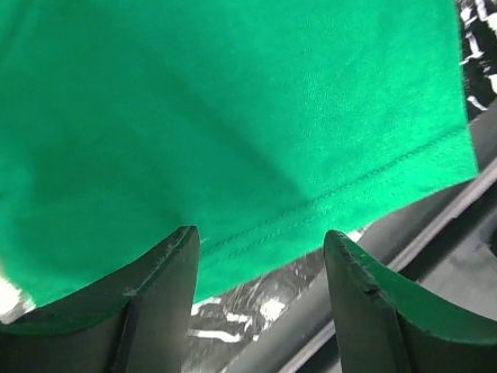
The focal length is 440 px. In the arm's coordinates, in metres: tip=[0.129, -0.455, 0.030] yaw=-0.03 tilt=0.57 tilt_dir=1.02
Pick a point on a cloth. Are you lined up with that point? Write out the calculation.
Cloth: pixel (126, 76)
Where the gripper would land: (250, 226)
Error right in the image ≈ -0.039 m
Error up in the image ≈ 0.055 m
Image right, in the arm's axes = (cos(yaw), sin(yaw)) = (cos(-0.03), sin(-0.03)) = (1.000, -0.030)
Image up, in the arm's axes = (-sin(yaw), cos(yaw)) = (0.030, 1.000)
Move = error right × image right + error up × image up = -0.039 × (1.000, -0.030) + 0.055 × (0.030, 1.000) = (-0.037, 0.056) m
Goal = tip + move = (0.129, -0.455) + (-0.037, 0.056) = (0.092, -0.399) m
Length of the move = √((-0.037)² + 0.056²) = 0.067 m
Lined up (within 0.02 m)? 0.067 ≥ 0.02, so no
